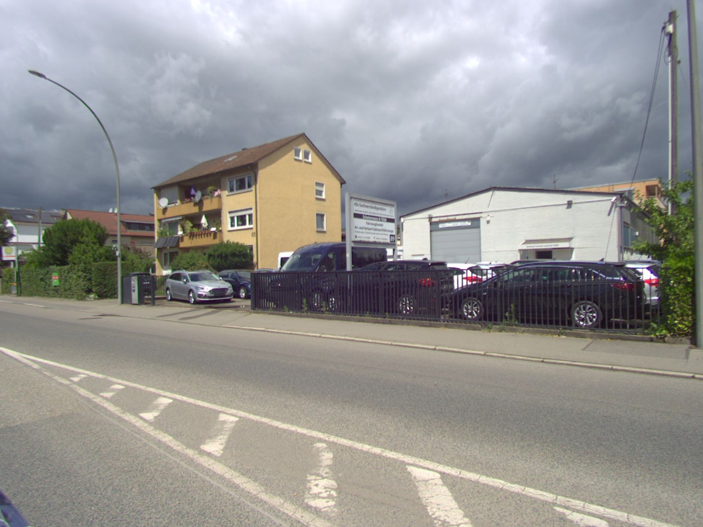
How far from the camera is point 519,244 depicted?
3042 cm

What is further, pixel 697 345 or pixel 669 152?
pixel 669 152

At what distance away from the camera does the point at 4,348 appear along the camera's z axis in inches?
359

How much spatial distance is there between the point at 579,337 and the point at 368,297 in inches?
204

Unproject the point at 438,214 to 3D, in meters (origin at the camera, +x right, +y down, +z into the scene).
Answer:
(6.57, -3.60, 34.06)

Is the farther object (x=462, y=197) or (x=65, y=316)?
(x=462, y=197)

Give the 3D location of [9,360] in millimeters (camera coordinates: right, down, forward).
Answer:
(-5879, 1628, 7676)

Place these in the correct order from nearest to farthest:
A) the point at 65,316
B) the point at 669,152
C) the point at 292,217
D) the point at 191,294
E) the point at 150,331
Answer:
the point at 669,152 → the point at 150,331 → the point at 65,316 → the point at 191,294 → the point at 292,217

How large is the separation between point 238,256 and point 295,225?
630 cm

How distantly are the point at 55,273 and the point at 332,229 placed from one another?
2100cm

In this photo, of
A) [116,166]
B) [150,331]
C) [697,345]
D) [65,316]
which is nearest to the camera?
[697,345]

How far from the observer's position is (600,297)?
31.8 feet

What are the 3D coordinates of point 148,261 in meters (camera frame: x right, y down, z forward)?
(-18.33, -0.18, 40.61)

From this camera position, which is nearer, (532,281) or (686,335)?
(686,335)

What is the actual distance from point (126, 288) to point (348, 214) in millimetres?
13218

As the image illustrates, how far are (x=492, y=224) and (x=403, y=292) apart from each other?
71.0ft

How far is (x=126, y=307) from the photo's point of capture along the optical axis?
20534mm

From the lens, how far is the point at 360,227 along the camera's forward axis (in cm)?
1407

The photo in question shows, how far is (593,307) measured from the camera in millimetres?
9897

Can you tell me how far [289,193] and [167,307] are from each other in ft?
59.1

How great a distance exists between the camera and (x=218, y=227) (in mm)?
36297

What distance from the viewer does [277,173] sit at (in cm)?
3501

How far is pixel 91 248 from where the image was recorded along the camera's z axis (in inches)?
981
